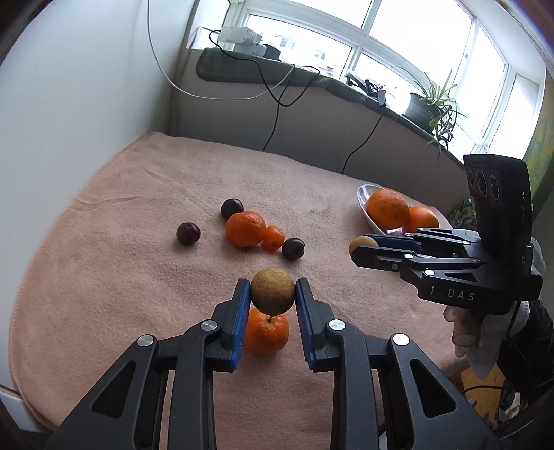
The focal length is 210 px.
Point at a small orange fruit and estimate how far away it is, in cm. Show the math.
Position in the image: (245, 228)
Edges: (225, 232), (265, 226)
Size in the image = √((265 − 225)² + (232 − 226)²) = 40 px
True size ≈ 4.0 cm
Depth = focal length × true size ÷ size in the image = 210 × 4.0 ÷ 40 = 21.0 cm
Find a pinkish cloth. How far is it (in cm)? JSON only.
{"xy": [110, 277], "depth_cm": 14.3}
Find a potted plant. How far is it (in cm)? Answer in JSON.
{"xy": [433, 111], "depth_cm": 44.0}
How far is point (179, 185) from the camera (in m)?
0.258
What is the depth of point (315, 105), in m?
0.454
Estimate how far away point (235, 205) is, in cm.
23.4
